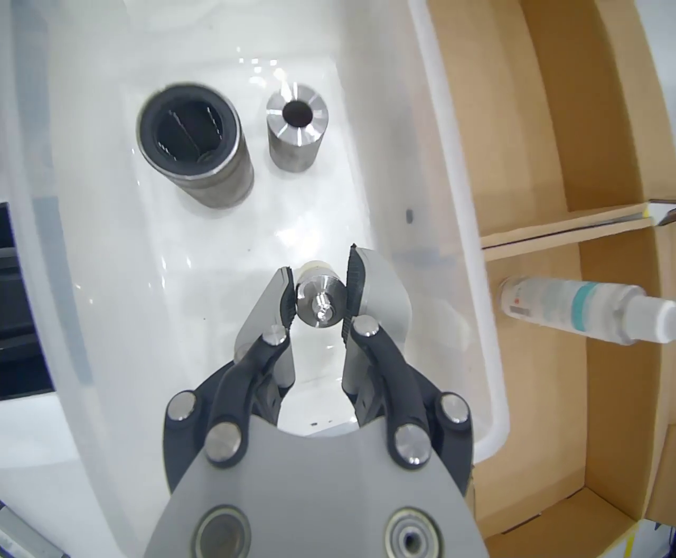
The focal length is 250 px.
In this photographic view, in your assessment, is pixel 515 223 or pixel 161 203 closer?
pixel 161 203

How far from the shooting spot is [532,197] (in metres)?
0.237

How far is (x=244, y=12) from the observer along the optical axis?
6.12 inches

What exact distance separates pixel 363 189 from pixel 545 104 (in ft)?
0.727

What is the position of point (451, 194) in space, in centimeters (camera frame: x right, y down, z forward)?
(6.0, -3.5, 12.1)

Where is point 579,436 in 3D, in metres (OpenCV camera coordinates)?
(0.291, 0.197, 0.257)

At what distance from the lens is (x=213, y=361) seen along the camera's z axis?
0.196 metres

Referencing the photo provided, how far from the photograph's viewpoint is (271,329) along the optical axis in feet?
0.287

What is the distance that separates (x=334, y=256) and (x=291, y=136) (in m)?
0.095

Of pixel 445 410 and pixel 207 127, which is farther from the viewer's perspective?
pixel 207 127

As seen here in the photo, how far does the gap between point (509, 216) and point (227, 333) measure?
0.274 metres

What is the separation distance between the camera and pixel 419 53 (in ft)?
0.386

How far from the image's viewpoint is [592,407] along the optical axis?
9.97 inches

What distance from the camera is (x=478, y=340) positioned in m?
0.127

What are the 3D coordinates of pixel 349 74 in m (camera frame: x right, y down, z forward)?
(0.017, -0.152, 0.196)

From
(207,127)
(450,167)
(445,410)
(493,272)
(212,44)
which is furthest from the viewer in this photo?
(493,272)

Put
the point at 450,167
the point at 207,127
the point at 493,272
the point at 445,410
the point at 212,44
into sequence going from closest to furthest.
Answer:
the point at 445,410, the point at 450,167, the point at 207,127, the point at 212,44, the point at 493,272

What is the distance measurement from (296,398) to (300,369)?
0.025m

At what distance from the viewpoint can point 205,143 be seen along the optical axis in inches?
6.59

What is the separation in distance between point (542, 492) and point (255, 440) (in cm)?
39.1

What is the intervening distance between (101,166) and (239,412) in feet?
0.686

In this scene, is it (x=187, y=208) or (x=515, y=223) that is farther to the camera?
(x=515, y=223)

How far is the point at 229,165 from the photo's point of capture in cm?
13.3
